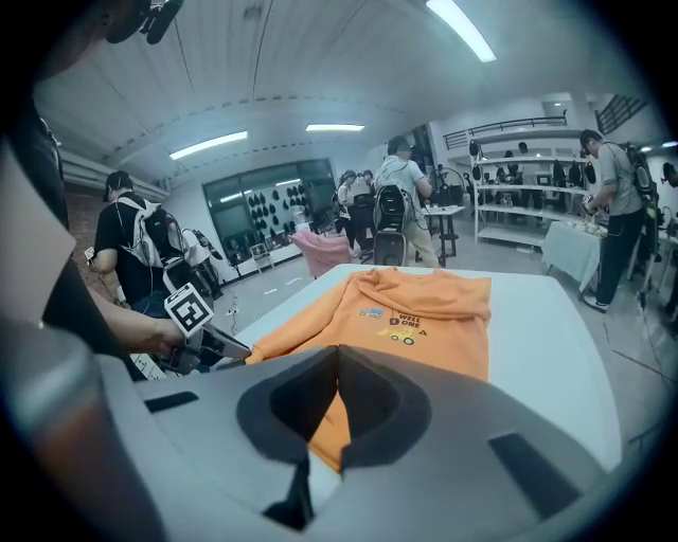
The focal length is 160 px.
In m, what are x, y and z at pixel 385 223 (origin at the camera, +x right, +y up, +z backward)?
(0.438, 0.415, -1.416)

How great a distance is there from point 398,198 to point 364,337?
3.920ft

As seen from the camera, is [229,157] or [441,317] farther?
[229,157]

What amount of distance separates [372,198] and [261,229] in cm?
312.8

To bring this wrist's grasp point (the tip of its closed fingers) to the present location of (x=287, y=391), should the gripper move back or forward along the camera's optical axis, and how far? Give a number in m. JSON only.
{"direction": "back", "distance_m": 0.043}

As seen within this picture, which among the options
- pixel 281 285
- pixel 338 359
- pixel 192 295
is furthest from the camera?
pixel 281 285

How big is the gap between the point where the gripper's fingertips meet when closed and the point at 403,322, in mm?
257

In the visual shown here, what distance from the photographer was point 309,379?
0.244ft

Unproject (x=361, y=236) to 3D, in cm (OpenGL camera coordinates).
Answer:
(36.7, 49.1, -239.4)

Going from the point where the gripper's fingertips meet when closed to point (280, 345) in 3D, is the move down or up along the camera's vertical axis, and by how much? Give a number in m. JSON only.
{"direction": "down", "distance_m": 0.100}

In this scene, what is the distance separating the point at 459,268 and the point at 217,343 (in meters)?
2.42

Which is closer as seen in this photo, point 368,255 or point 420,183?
point 420,183

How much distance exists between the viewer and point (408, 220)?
122.1 centimetres

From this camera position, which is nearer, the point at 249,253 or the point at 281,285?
the point at 281,285

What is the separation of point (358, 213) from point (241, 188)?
10.761 ft

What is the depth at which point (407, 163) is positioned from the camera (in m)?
1.07

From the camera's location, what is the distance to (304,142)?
331.4 centimetres

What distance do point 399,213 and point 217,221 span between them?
4.17 metres

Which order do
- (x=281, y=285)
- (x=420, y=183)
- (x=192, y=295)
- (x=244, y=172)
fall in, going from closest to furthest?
(x=192, y=295) → (x=420, y=183) → (x=281, y=285) → (x=244, y=172)

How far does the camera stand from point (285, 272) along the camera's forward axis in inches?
132.15

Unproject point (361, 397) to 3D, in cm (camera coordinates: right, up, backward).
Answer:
(1.4, -7.3, -7.6)

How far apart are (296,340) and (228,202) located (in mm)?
4470

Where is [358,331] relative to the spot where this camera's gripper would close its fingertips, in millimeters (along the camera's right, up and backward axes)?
(50, -78, -211)

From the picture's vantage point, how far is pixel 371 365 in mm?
76

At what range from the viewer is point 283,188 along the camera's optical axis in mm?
3951

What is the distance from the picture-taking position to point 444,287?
1.185 ft

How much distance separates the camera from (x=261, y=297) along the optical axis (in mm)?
2479
